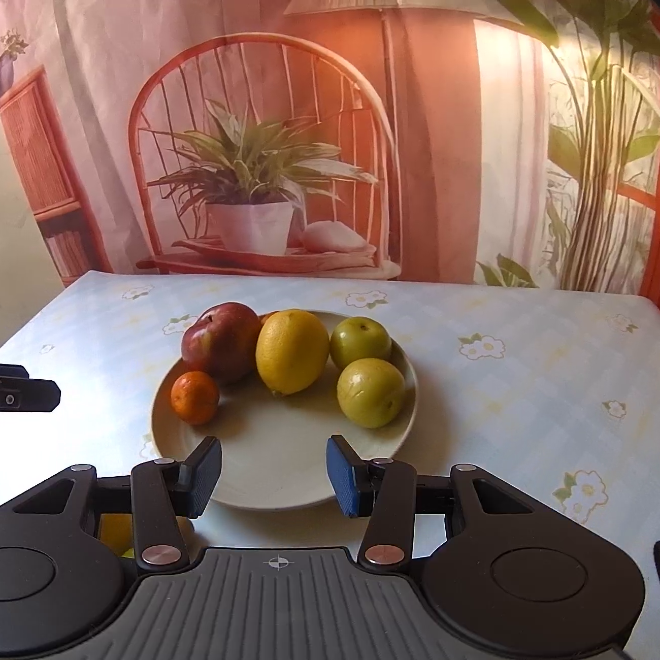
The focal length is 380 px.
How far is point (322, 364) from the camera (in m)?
0.278
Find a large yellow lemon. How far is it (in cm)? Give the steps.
Location: (292, 342)
Edges: (292, 309), (292, 393)
Size in the image = 393 − 309 = 84 px
Physical size ≈ 6.1 cm
Depth = focal length × physical size / size in the image = 380 × 6.1 / 84 = 27.6 cm
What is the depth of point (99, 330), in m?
0.440
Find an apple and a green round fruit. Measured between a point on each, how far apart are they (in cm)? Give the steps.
Apple: pixel (219, 344), depth ≈ 28.4 cm
Green round fruit: pixel (368, 386), depth ≈ 23.7 cm
Difference in the image plane ≈ 10.5 cm
Depth difference = 28.4 − 23.7 = 4.7 cm
Straight-line distance = √(difference in the image plane² + depth difference²) = √(10.5² + 4.7²) = 11.5 cm
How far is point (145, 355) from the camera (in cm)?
38.3
